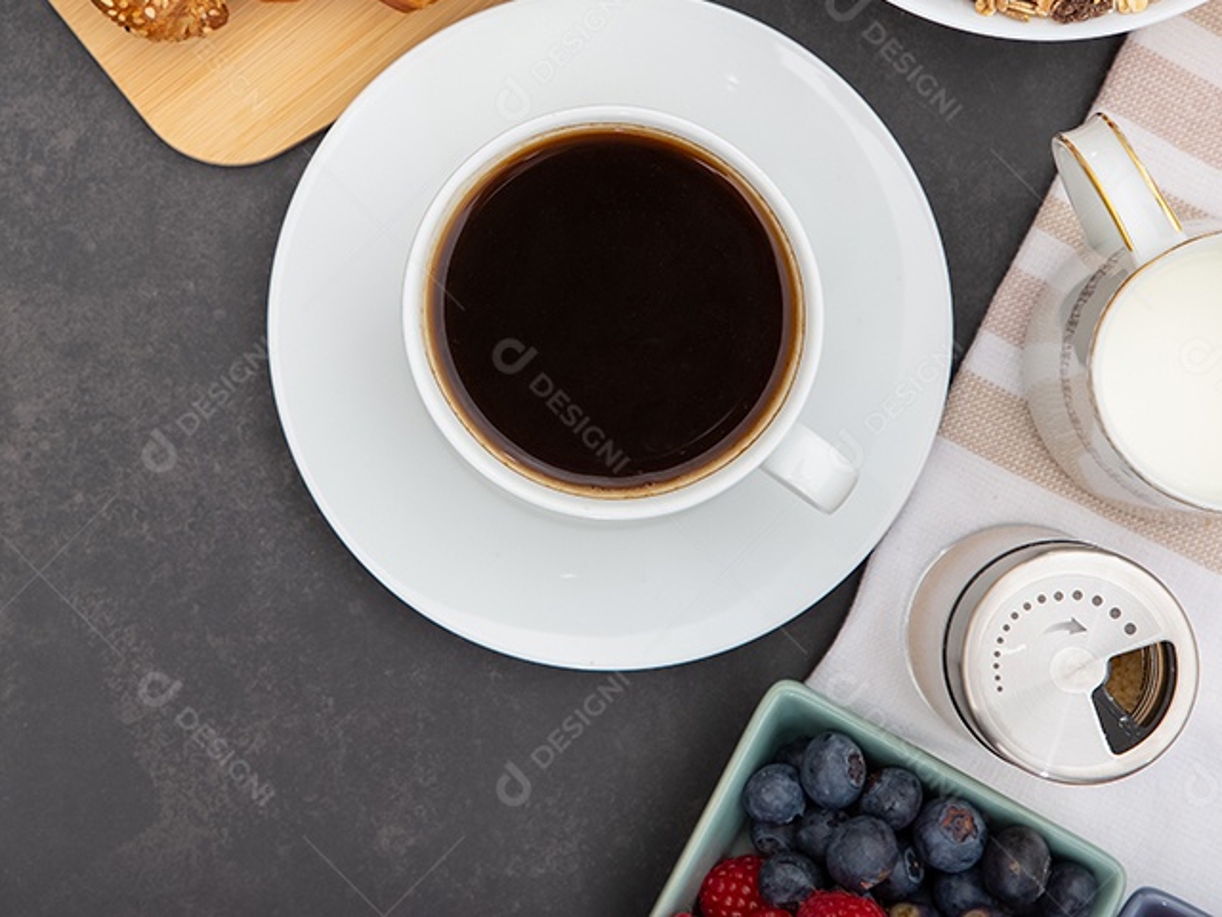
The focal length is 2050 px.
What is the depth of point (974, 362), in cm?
48.3
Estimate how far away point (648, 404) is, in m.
0.44
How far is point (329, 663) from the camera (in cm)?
50.6
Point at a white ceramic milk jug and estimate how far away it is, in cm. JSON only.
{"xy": [1203, 360], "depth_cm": 45.3}
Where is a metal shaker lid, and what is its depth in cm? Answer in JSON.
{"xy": [1074, 661], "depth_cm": 45.1}
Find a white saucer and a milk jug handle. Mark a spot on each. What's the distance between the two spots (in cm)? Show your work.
White saucer: pixel (529, 545), depth ≈ 46.9 cm
Milk jug handle: pixel (1114, 191), depth ≈ 42.8 cm
Offset across the image ≈ 14.3 cm
Depth offset = 46.9 − 42.8 = 4.1 cm
Straight-line distance = √(offset across the image² + depth offset²) = √(14.3² + 4.1²) = 14.9 cm
